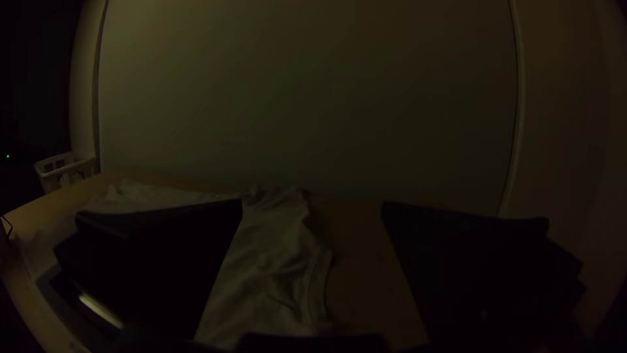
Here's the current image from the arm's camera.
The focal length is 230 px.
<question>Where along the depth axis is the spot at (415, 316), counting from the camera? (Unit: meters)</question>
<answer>0.196 m</answer>
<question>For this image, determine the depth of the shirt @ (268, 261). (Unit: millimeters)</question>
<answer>311 mm</answer>
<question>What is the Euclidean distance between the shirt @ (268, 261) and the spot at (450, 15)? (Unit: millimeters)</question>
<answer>702 mm</answer>
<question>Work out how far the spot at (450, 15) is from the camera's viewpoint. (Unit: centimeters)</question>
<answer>43.6 cm</answer>
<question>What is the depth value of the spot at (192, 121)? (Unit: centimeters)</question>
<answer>63.2 cm</answer>
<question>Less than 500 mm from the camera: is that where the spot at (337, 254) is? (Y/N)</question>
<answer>Y</answer>
